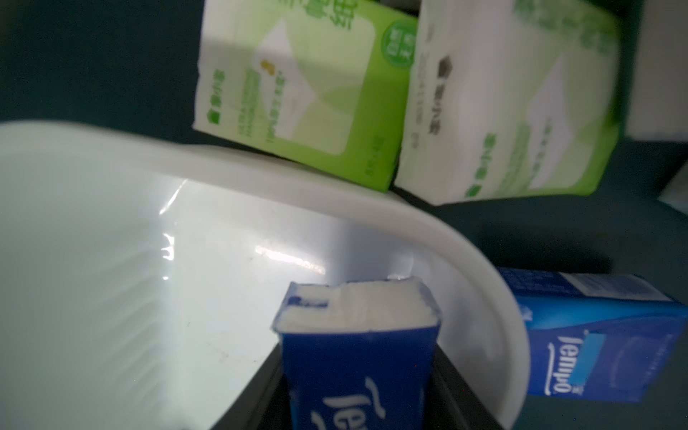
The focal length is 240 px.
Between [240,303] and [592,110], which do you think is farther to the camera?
[240,303]

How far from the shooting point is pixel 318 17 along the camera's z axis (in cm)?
7.2

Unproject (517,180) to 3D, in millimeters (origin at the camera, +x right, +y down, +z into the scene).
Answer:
(46, -8, 66)

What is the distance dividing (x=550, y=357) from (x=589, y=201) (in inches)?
2.75

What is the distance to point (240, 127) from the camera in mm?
80

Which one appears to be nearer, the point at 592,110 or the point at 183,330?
the point at 592,110

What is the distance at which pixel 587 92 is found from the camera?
2.51 inches

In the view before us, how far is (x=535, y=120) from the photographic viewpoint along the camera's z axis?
0.060 metres

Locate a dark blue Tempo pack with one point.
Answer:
[353, 316]

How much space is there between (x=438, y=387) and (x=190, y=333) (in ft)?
0.449

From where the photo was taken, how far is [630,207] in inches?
4.48

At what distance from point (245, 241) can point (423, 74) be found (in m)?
0.105

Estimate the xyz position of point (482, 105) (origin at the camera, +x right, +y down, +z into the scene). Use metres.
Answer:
(0.030, -0.022, 0.055)

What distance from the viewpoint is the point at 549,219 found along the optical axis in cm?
11.8

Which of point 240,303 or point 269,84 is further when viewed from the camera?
point 240,303

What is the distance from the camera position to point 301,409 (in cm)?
6.5

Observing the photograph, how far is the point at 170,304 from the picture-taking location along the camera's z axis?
0.130 metres
